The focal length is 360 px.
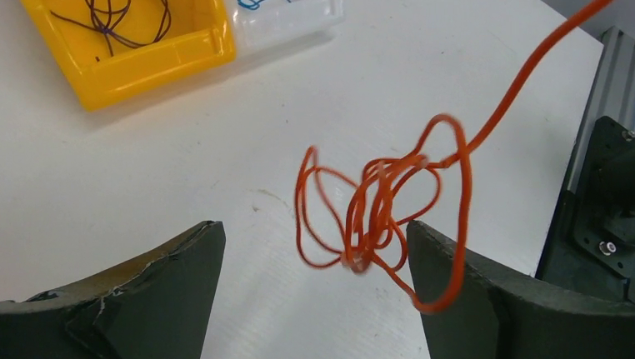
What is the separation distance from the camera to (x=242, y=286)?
254mm

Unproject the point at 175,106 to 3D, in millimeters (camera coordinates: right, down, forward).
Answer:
(-117, -60, 295)

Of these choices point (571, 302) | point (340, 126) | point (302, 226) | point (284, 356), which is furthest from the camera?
point (340, 126)

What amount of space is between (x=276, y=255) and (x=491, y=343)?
208 millimetres

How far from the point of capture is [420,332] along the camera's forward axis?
275 mm

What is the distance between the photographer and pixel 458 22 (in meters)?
0.441

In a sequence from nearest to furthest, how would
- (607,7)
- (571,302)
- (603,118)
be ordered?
(571,302) < (603,118) < (607,7)

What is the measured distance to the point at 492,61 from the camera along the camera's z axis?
0.429 m

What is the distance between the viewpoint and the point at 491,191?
1.150ft

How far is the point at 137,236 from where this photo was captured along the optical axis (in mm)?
249

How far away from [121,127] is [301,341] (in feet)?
0.689

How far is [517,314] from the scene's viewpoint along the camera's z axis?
0.212ft

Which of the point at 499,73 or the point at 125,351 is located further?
the point at 499,73

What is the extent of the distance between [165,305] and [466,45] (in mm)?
443

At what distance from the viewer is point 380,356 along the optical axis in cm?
26.0

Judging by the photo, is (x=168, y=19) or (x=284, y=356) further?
(x=168, y=19)

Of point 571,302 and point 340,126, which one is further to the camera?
point 340,126

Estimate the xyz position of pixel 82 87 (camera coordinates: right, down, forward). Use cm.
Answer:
(-15.8, -6.1, 23.9)

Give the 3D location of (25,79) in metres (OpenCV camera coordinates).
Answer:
(-0.223, -0.076, 0.270)

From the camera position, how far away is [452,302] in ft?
0.313

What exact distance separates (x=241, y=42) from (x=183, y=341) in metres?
0.250

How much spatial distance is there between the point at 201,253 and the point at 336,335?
17.3cm

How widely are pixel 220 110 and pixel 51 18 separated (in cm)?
12.5
